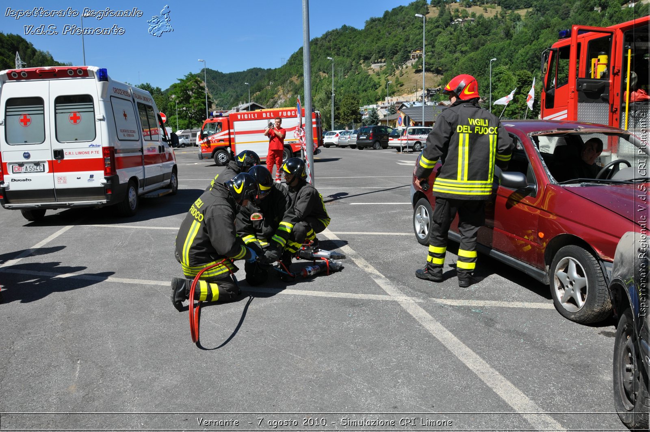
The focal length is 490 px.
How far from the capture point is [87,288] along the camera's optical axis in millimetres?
5477

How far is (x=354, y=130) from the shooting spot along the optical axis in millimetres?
43000

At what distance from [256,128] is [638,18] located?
56.6 feet

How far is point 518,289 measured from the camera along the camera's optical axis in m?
5.08

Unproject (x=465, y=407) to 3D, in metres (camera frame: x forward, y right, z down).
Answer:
(2.95, 0.84, 1.14)

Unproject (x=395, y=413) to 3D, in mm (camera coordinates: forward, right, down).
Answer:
(2900, 417, 1158)

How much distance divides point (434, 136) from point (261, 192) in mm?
1850

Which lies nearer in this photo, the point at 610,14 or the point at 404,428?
the point at 404,428

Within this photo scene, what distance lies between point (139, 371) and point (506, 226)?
3.62 meters

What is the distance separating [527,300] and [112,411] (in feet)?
12.2

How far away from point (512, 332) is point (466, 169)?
66.7 inches

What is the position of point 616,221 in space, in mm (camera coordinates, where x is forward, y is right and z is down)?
(3693, 2178, 43)

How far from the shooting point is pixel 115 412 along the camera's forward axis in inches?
118

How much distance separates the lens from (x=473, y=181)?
16.2 ft

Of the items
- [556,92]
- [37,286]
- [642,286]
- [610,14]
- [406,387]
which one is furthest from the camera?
[610,14]

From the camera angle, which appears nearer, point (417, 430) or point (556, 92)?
point (417, 430)

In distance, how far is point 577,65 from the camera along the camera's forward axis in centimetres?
1016

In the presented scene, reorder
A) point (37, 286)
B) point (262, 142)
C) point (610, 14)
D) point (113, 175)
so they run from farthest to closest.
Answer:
point (610, 14) > point (262, 142) > point (113, 175) > point (37, 286)

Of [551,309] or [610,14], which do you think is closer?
[551,309]

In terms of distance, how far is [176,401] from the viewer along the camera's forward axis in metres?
3.09

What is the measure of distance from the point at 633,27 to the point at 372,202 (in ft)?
19.3

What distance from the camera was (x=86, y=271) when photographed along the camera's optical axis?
6.15 meters

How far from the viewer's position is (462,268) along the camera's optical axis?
201 inches
